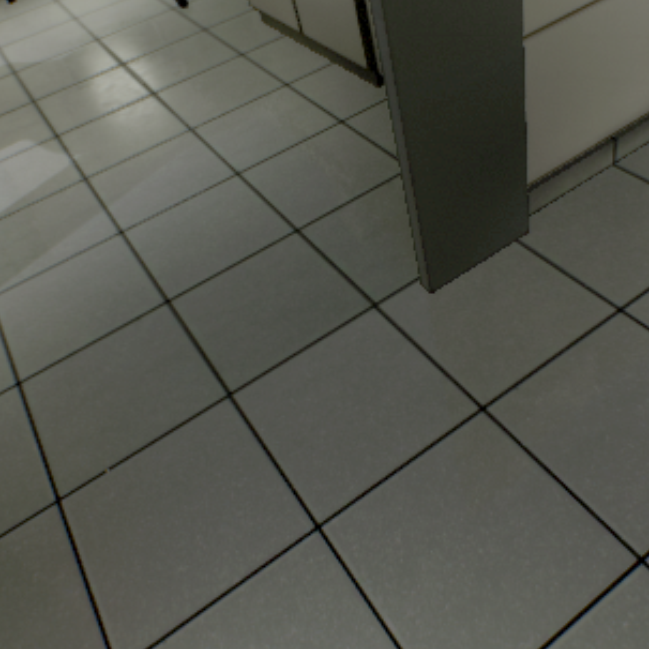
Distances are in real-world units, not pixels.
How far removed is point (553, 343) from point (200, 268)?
122 centimetres

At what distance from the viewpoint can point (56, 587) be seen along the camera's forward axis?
1707mm

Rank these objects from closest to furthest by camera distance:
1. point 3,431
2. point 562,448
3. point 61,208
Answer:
point 562,448 → point 3,431 → point 61,208

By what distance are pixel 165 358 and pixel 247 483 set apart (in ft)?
1.80

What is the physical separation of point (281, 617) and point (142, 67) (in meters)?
3.08

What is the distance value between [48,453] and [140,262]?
2.53ft

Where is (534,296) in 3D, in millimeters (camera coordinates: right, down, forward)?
(618, -86, 1957)

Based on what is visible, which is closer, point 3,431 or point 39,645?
point 39,645

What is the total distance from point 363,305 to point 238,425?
52cm

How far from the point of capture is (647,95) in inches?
86.3

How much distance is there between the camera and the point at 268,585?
1580 millimetres

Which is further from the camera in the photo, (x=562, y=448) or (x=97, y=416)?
(x=97, y=416)

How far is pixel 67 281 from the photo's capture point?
251cm

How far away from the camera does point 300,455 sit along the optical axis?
1.79 meters

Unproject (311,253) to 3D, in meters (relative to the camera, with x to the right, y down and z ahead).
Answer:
(-0.04, -0.25, 2.32)

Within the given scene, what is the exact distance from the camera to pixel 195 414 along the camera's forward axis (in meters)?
1.96

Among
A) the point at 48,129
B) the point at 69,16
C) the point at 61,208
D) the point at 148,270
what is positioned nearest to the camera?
the point at 148,270

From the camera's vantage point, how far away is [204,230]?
2.54 m

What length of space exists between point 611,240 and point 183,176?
1700mm

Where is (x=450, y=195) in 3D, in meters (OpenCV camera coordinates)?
(0.36, -0.36, 1.87)

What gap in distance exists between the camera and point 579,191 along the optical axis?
222cm

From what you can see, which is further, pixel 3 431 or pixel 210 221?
pixel 210 221

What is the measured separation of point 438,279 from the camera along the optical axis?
2.04m
